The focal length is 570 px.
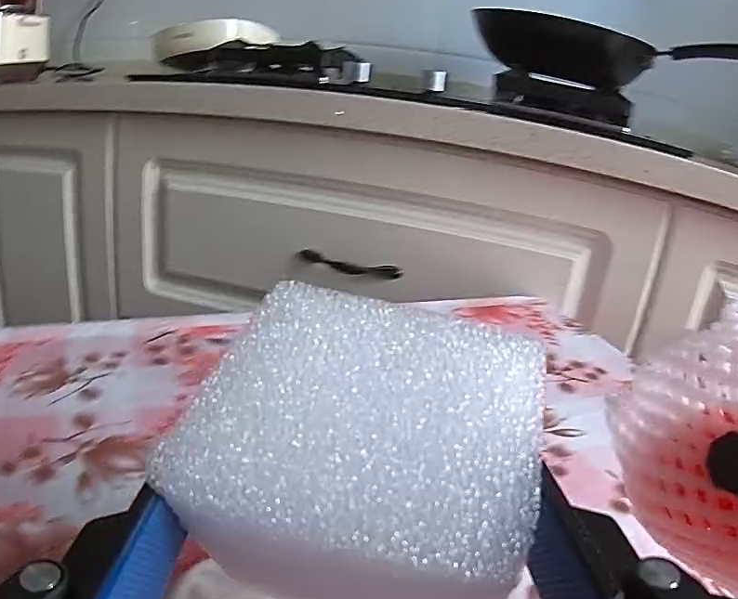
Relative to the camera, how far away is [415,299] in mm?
708

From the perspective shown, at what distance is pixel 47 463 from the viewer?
293 mm

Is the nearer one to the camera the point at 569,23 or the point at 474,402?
the point at 474,402

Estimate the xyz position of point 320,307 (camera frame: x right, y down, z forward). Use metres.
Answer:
(-0.011, 0.002, 0.127)

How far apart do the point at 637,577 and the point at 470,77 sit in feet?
3.829

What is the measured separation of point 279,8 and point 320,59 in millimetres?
456

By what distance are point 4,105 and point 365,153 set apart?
60.0 centimetres

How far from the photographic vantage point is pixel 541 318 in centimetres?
60.2

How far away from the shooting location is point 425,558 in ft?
0.286

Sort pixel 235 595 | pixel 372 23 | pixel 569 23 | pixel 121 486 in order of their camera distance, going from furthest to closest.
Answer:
pixel 372 23 > pixel 569 23 > pixel 121 486 > pixel 235 595

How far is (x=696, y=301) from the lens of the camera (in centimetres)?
61.3

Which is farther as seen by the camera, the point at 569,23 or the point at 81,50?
the point at 81,50

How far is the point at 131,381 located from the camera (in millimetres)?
391

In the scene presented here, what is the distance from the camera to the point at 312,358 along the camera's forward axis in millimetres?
116

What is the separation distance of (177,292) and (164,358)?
392mm

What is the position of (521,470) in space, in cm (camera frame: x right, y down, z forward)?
(2.9, 3.2, 10.1)

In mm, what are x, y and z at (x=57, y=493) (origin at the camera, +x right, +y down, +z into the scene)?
(-174, 107, 273)

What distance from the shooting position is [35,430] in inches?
12.56

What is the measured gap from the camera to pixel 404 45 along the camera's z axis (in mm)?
1123

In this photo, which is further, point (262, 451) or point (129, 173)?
point (129, 173)

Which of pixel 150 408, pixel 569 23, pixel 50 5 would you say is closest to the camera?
pixel 150 408

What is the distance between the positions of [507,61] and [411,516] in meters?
0.838

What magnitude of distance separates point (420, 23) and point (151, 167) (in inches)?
26.43
